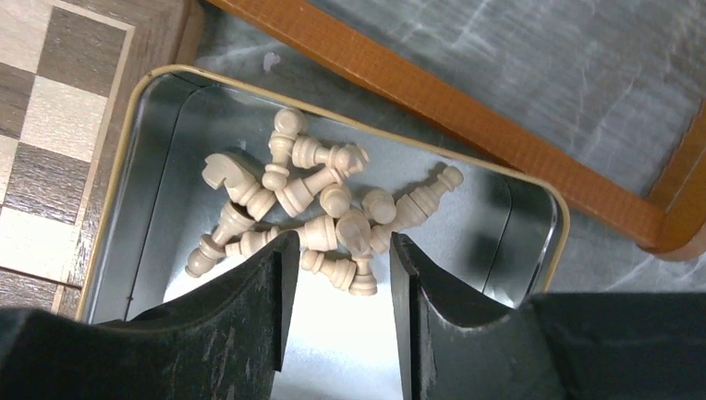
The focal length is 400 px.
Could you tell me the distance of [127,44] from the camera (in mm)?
173

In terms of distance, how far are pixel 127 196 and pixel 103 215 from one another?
13 millimetres

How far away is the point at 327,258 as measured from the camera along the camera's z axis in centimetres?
21.0

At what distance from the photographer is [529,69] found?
21.3 cm

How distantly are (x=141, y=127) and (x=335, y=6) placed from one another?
0.363 feet

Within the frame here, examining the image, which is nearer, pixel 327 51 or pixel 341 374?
pixel 327 51

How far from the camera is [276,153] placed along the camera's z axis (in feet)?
0.624

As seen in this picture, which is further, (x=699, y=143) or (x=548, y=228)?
(x=699, y=143)

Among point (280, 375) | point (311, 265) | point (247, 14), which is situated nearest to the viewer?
point (247, 14)

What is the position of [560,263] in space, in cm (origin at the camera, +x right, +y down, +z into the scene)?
(12.2, 3.7, 23.3)

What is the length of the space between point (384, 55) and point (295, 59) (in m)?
0.049

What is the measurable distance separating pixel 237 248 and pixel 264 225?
0.017 meters

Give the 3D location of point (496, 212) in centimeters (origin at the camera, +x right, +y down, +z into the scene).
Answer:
(7.9, 0.7, 22.0)

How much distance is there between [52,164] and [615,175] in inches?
11.37

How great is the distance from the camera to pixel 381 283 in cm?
22.2

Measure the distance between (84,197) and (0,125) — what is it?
0.046 meters

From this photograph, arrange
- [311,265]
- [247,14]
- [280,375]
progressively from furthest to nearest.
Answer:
[280,375] > [311,265] > [247,14]

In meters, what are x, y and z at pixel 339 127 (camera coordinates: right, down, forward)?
(-0.007, -0.037, 0.206)

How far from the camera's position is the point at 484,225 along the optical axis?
0.725 ft

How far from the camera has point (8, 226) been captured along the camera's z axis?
180 mm

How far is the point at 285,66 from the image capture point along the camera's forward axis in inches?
8.03

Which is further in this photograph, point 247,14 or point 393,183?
point 393,183

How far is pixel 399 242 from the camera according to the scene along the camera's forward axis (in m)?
0.128
